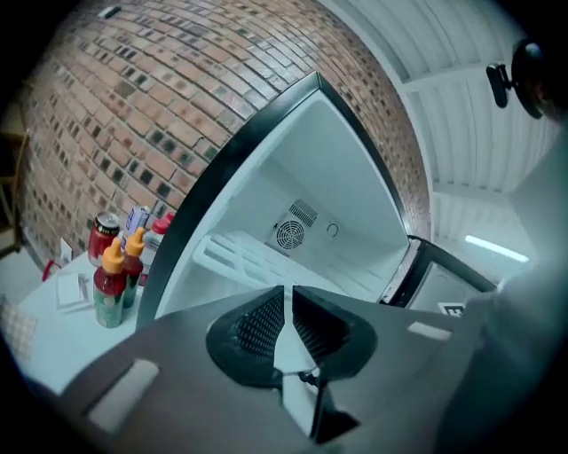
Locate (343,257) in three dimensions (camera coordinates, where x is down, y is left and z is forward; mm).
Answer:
(108, -176, 390)

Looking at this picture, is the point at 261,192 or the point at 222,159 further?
the point at 261,192

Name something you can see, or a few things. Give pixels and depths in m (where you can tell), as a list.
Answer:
- shelf (235, 254)
- red can (105, 233)
- round fan vent (288, 235): 0.357 m

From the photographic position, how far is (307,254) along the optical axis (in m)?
0.399

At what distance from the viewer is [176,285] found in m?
0.103

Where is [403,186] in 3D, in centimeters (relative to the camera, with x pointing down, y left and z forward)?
(-28.5, -92.0, 83.8)

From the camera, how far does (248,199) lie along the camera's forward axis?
0.997ft

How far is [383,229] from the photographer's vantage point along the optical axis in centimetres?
27.5

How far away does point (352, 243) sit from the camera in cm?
39.1

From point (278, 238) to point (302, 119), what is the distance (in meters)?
0.269

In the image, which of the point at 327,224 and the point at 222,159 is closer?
the point at 222,159

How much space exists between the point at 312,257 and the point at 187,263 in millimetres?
359

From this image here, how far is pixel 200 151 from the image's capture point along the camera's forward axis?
0.341 metres

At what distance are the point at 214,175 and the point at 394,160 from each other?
1.086 m

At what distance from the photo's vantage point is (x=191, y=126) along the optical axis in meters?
0.308

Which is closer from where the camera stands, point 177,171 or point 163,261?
point 163,261

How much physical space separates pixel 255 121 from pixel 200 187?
0.236 feet

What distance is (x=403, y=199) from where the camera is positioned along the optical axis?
87.7 cm
